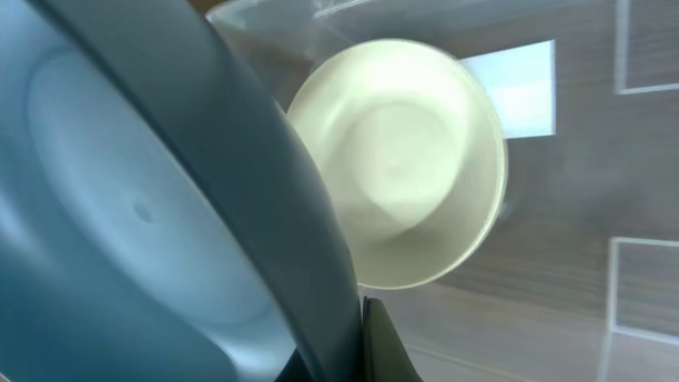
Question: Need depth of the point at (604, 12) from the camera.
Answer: Somewhere near 9.9 inches.

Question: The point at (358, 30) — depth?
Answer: About 14.3 inches.

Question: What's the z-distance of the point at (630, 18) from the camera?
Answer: Approximately 9.5 inches.

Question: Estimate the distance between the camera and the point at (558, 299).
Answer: 11.2 inches from the camera.

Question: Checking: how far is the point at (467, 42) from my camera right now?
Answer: The depth is 12.1 inches.

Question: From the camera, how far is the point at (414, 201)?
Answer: I'd say 12.8 inches.

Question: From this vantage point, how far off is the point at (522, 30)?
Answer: That's 11.1 inches.

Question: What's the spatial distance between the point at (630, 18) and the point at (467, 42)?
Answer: It's about 4.4 inches.

